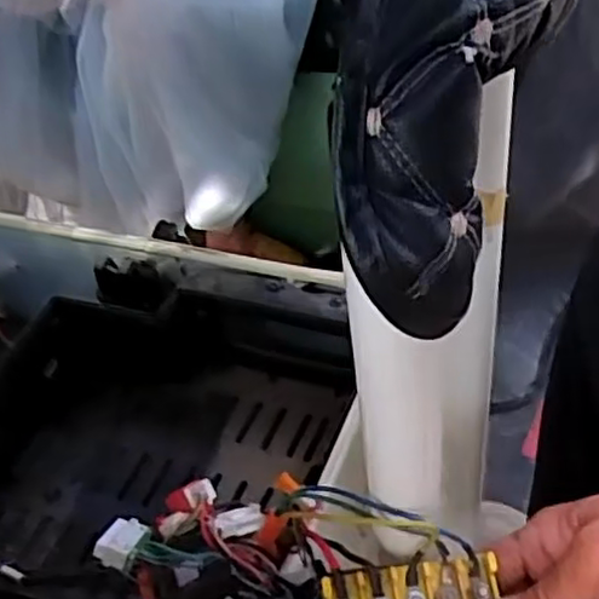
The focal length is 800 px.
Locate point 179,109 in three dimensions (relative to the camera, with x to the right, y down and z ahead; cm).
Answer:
(-9.6, -15.2, 67.0)

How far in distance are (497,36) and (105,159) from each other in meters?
0.57

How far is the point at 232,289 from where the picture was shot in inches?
22.47

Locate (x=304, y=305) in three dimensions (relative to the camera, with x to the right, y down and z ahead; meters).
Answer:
(0.004, 0.005, 0.561)

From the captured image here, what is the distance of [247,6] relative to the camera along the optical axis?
26.64 inches

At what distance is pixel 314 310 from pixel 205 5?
27.3 centimetres

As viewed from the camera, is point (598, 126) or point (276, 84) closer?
point (598, 126)

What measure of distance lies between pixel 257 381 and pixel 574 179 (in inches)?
12.48

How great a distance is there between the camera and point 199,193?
70.8cm

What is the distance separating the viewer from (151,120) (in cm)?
69.3

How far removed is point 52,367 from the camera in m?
0.60

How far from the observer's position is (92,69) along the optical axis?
688 mm

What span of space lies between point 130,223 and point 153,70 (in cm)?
17.5

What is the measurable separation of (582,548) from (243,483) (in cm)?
27.3

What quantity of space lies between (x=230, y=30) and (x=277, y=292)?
9.58 inches

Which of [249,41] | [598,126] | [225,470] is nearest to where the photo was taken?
[225,470]

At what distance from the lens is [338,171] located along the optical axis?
0.23 metres

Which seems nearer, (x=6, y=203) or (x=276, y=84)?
(x=276, y=84)

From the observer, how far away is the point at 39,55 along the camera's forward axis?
2.480 feet

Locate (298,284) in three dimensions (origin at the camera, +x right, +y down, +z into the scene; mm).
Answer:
(0, -9, 570)

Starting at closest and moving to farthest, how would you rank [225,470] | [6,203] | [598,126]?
[225,470]
[598,126]
[6,203]

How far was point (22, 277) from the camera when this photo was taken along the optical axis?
729mm

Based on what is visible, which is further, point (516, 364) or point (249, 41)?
point (516, 364)
